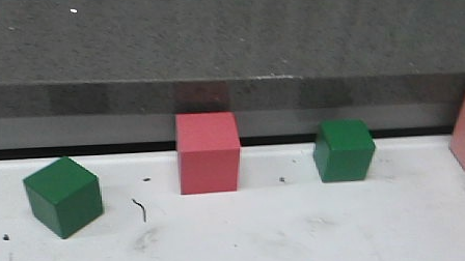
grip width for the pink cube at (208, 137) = 6 centimetres
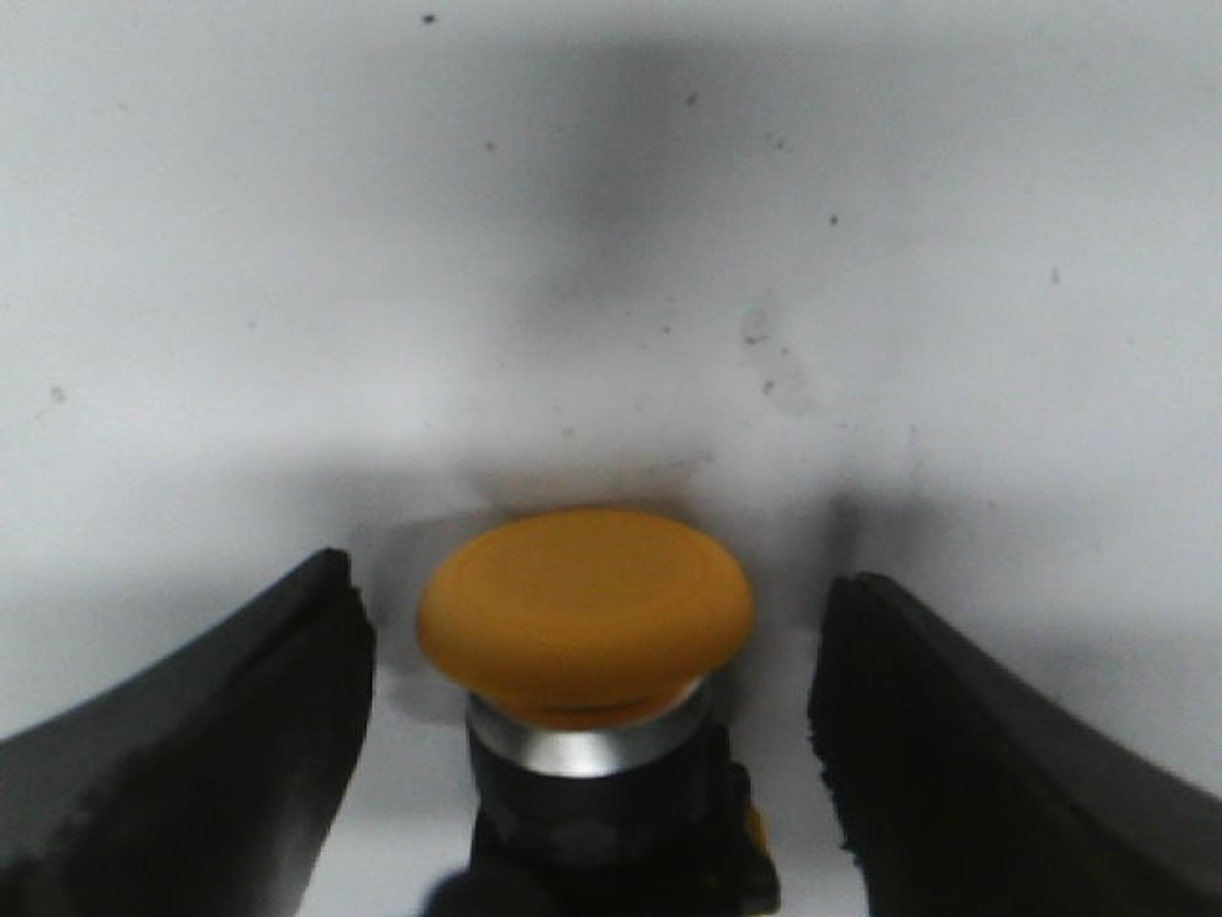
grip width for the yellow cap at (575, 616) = 4 centimetres
